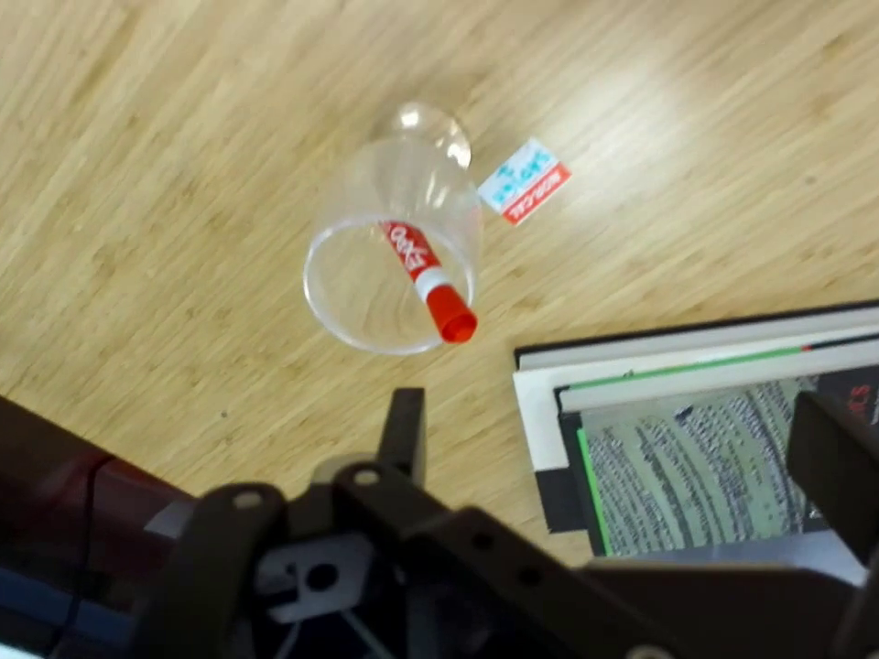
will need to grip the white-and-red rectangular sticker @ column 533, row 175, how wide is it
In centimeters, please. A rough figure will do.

4 centimeters.

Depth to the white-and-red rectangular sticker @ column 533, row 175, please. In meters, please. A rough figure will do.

0.43 meters.

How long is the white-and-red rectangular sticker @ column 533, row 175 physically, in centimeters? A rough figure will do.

5 centimeters.

